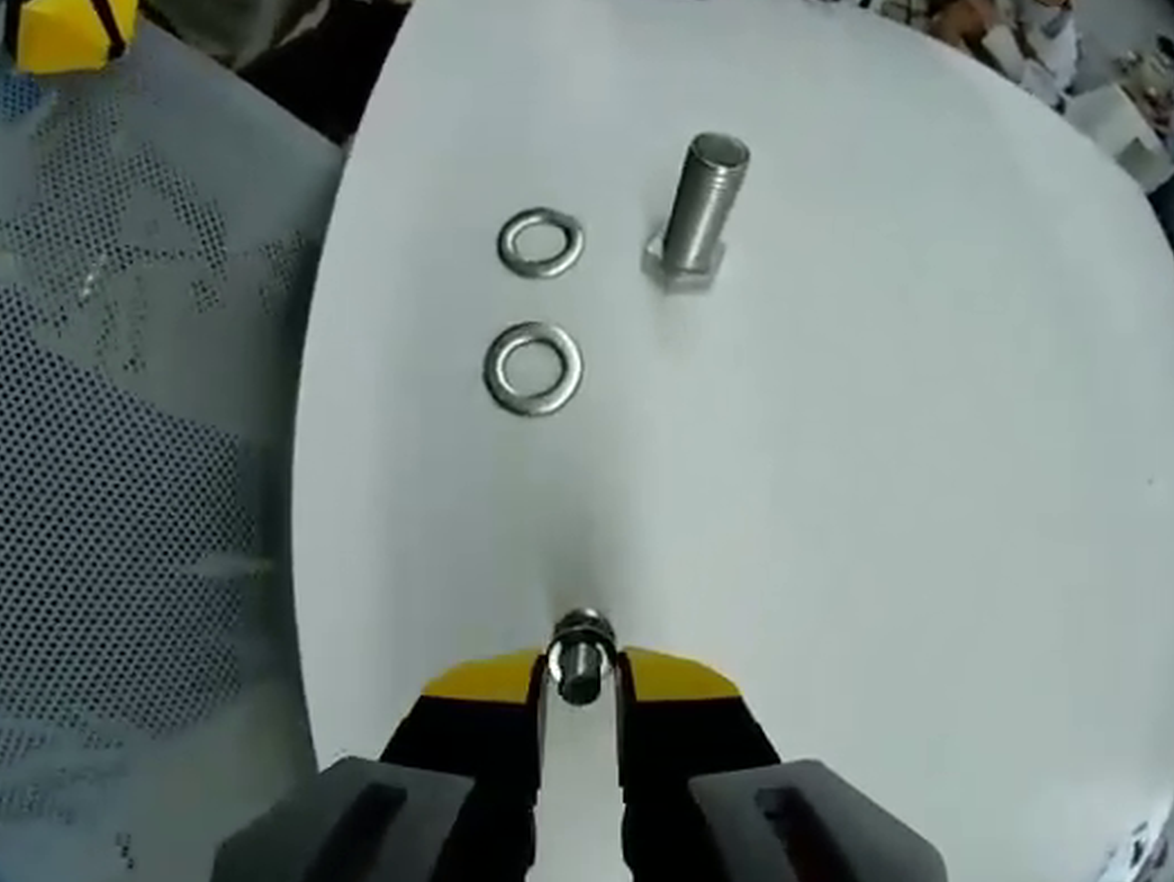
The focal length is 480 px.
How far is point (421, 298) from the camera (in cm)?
18.4
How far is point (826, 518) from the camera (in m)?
0.162
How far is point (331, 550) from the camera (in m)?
0.163
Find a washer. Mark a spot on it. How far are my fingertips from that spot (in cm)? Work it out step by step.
Where the fingertips would meet: at (601, 636), depth ≈ 12.8 cm
Washer: at (520, 336), depth ≈ 17.7 cm
Forward = object depth − fingertip depth = 17.7 − 12.8 = 4.9 cm
Right of the fingertips ≈ -2.7 cm
Down from the fingertips ≈ -9.6 cm
Distance = √(forward² + right² + down²) = √(4.9² + (-2.7)² + (-9.6)²) = 11.1 cm
